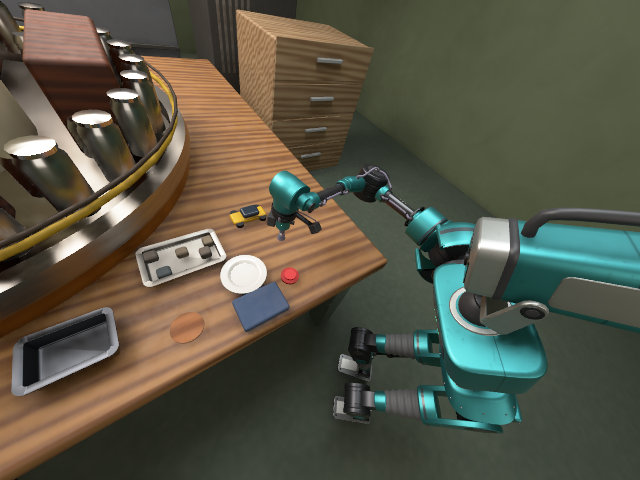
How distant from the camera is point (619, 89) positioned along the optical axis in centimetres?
168.2

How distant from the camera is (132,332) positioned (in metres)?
0.567

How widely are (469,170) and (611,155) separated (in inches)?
40.76

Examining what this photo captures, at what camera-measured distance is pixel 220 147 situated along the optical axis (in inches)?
44.00

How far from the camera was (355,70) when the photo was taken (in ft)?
5.921

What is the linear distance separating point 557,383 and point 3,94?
9.919ft

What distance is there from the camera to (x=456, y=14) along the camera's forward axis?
2296 millimetres

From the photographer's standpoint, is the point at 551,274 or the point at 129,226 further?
the point at 129,226

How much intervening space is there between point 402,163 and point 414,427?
2.685 metres

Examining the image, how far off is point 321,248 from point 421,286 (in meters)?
1.234

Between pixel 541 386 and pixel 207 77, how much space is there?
3.042 metres

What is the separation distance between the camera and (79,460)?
88.1 centimetres

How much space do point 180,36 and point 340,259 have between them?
4743 mm

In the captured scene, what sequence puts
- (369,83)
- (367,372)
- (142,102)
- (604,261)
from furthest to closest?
(369,83), (367,372), (142,102), (604,261)

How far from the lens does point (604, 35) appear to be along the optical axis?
5.445 feet

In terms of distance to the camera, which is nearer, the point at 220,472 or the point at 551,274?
the point at 551,274

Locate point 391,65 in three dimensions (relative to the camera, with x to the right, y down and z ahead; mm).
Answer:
(946, -2310, 3002)

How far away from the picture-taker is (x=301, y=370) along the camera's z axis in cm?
123.1

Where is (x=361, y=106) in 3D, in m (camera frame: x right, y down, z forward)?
(0.660, -2.122, 3.604)

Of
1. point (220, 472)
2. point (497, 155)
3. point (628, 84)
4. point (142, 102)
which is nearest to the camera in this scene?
point (142, 102)

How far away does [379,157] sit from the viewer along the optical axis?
9.488ft

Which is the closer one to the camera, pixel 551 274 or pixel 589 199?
pixel 551 274

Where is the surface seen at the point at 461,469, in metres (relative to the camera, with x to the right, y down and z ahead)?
(0.694, 1.125, 1.112)
